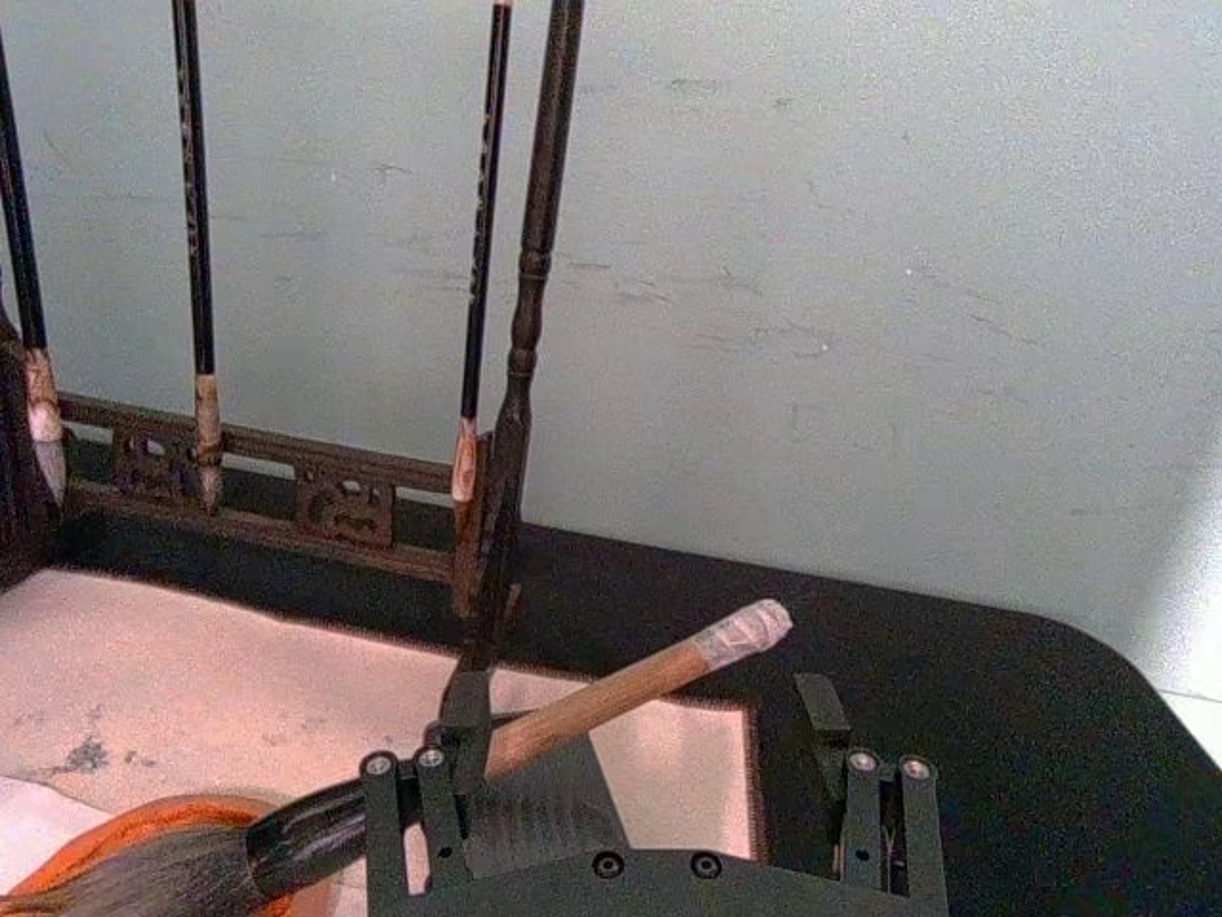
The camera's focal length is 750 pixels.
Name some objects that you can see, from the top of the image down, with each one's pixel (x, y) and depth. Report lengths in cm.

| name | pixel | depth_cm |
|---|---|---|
| beige felt mat | [115, 694] | 33.4 |
| orange bowl | [134, 826] | 27.0 |
| large calligraphy brush | [210, 872] | 21.0 |

